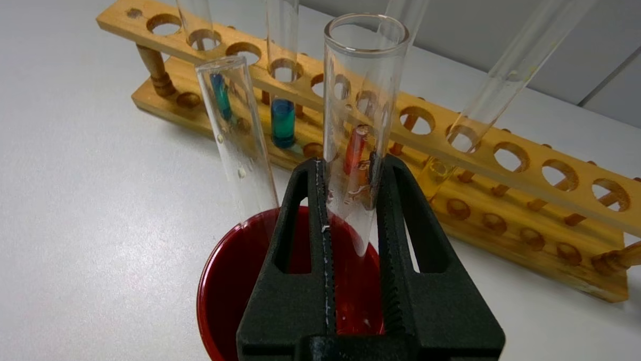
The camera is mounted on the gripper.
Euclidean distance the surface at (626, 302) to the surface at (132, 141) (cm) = 40
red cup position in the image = (233, 284)
